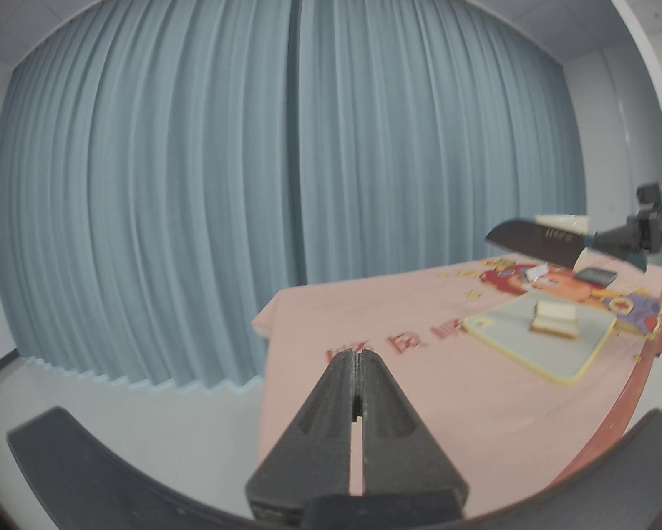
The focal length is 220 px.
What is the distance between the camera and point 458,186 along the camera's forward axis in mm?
1145

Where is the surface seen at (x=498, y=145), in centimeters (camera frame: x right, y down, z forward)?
(115.8, -80.8, 110.5)

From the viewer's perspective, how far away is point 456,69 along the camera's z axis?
3.092 feet

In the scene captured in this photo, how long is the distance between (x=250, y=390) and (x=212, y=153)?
1.295 meters

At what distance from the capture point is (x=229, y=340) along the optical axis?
110.2 centimetres

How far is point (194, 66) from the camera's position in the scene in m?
0.738

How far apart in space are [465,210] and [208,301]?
1548mm

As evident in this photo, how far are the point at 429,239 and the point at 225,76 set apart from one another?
141.7cm

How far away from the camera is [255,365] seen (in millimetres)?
1198

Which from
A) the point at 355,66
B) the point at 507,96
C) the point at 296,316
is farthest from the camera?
the point at 507,96

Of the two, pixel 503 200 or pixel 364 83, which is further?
pixel 503 200

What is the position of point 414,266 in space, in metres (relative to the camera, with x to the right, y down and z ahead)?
(0.468, 0.011, 1.178)

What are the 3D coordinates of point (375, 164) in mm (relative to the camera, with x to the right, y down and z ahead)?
(226, -517, 1028)

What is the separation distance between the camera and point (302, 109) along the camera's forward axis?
2.862ft

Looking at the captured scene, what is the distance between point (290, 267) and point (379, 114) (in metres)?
0.911

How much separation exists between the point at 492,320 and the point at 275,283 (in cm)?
91.3

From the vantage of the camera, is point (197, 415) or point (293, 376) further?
point (197, 415)

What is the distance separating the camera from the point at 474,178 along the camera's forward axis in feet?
3.735

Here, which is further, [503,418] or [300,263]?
[300,263]

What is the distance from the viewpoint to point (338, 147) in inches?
38.10

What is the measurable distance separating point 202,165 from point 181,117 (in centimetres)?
31.2

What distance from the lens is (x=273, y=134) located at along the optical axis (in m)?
0.890

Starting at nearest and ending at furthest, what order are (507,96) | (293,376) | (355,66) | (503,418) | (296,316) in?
(503,418) → (293,376) → (296,316) → (355,66) → (507,96)
